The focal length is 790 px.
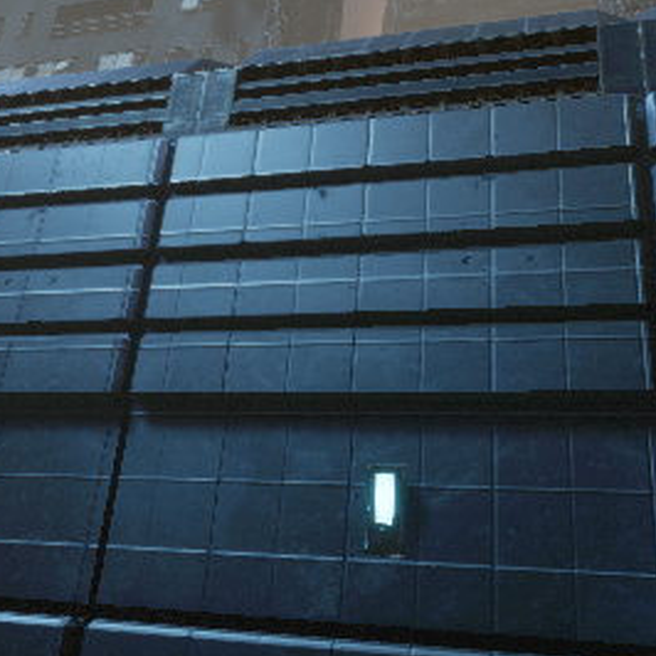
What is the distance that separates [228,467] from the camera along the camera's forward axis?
8.94 metres

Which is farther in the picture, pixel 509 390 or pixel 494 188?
pixel 494 188

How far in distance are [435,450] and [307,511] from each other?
1.50 m

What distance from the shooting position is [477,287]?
8554 millimetres

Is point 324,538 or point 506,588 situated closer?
point 506,588

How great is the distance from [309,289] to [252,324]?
79 centimetres

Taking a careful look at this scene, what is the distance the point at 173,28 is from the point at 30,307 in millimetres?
24375

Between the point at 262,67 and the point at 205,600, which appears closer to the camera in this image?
the point at 205,600

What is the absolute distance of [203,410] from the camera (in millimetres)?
9268

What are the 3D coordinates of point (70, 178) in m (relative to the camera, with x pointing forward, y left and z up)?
(10.83, 3.51, 2.07)

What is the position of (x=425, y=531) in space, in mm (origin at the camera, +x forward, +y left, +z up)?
(8080, -993, -2020)

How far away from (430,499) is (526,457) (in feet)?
3.50

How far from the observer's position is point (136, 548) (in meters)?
8.94

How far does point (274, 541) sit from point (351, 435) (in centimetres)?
135

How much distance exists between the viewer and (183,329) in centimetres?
969

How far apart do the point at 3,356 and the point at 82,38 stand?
87.2 ft

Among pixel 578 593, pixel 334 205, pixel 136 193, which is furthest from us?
pixel 136 193

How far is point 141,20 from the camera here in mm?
33498

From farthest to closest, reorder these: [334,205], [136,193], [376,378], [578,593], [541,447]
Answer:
[136,193] > [334,205] > [376,378] > [541,447] > [578,593]

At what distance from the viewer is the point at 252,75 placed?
11.3 m

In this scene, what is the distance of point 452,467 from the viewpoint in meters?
8.20

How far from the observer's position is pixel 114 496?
30.8 ft

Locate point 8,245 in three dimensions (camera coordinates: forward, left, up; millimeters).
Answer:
(10726, 4270, 1140)
